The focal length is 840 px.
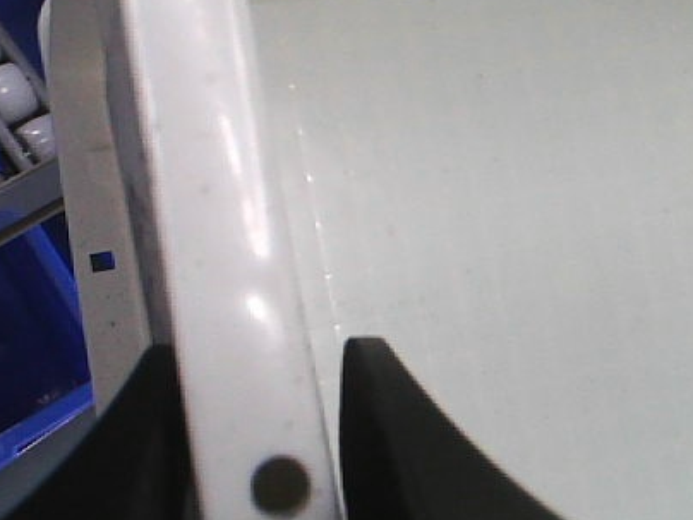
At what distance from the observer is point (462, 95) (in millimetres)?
345

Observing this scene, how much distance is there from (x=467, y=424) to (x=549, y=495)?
4.0cm

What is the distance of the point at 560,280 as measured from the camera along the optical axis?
35.0 cm

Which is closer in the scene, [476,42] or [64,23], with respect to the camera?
[64,23]

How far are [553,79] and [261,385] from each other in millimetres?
298

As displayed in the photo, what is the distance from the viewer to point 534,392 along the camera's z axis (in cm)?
34.0

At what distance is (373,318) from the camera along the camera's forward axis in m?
0.320

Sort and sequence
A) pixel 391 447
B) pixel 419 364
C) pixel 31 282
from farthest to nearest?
1. pixel 31 282
2. pixel 419 364
3. pixel 391 447

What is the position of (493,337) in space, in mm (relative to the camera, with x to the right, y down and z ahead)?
(56, 30, 338)

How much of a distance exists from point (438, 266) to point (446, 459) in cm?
24.7

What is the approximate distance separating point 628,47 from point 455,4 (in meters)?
0.083

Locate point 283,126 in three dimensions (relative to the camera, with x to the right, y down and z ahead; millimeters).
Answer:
(-24, -51, 320)

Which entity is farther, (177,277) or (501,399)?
(501,399)

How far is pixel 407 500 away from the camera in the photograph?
3.27 inches

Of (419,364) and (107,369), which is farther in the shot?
(419,364)

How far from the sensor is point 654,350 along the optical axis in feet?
1.176

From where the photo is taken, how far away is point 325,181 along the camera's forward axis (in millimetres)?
323

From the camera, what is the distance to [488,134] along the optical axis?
1.141 ft

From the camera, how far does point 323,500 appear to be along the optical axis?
0.095 metres

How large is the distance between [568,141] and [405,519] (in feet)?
0.982

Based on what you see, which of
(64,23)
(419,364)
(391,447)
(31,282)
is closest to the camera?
(391,447)

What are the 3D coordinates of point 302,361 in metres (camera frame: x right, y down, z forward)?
(-0.005, 0.011, 0.093)

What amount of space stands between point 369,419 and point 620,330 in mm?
277
